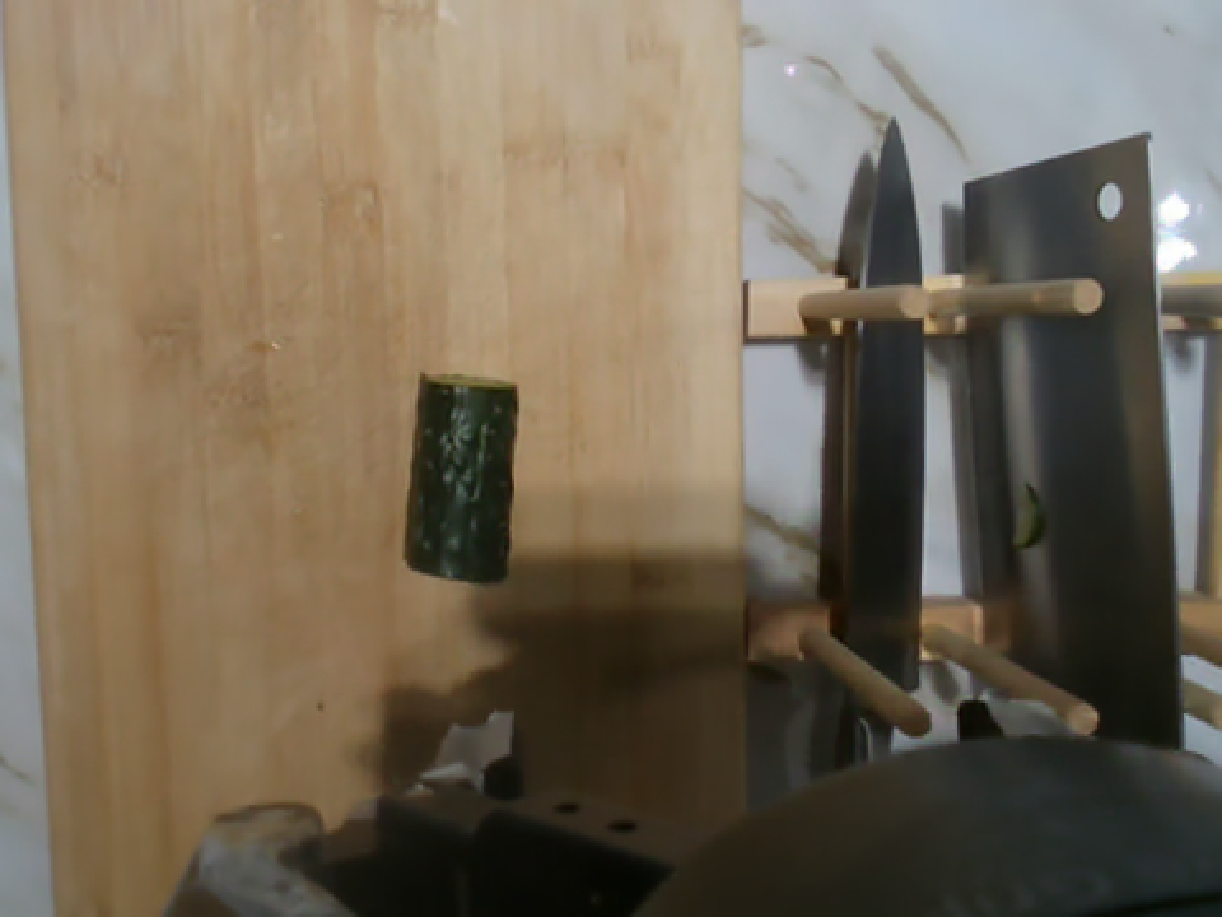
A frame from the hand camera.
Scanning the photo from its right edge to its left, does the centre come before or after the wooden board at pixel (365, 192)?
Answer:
Before
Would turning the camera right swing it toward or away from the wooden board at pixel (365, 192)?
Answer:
Away from
